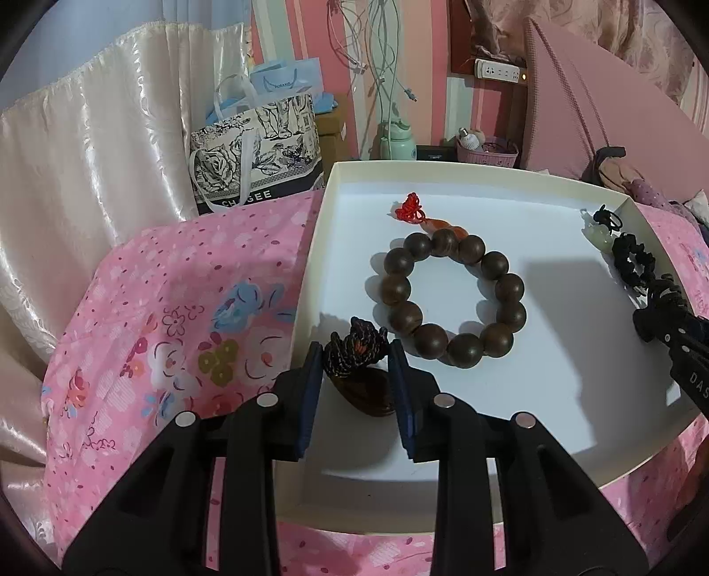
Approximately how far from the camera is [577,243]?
0.18 m

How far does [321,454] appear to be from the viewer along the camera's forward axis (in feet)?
0.38

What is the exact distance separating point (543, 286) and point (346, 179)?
17.6 cm

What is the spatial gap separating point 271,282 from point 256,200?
0.34 metres

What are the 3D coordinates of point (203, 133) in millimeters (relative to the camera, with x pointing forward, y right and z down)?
(351, -248, -244)

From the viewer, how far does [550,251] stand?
7.09 inches

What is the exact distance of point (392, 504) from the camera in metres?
0.10

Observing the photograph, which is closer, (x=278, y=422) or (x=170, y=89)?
(x=278, y=422)

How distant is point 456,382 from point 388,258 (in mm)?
84

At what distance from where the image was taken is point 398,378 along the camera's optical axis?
92mm

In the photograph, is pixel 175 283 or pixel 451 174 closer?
pixel 175 283

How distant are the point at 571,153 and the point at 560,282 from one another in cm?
83.1

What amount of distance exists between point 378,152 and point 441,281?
2.589 feet

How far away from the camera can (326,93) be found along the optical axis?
629mm

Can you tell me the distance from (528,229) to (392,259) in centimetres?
13.0

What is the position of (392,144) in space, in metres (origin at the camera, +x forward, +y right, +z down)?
(0.727, 0.111, -0.404)

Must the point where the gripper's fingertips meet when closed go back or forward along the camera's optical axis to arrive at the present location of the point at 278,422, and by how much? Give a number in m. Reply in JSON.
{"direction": "back", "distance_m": 0.061}

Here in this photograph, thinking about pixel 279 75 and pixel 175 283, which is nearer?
pixel 175 283

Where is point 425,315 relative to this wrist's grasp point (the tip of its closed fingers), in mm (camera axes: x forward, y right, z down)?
(29, 43, -15)

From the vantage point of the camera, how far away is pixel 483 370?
0.14 meters

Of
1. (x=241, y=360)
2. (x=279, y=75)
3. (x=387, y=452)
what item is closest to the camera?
(x=387, y=452)

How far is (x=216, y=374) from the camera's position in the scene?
13.1 centimetres

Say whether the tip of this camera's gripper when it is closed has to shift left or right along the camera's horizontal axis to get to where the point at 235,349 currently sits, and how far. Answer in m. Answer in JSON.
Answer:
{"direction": "left", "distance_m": 0.067}

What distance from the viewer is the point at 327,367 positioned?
121mm

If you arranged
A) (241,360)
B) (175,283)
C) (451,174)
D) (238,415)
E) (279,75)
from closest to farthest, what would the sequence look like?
(238,415)
(241,360)
(175,283)
(451,174)
(279,75)

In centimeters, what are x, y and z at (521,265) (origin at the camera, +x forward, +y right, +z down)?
(17.5, 12.2, -1.3)

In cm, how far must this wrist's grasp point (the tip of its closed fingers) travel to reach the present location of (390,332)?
3.2
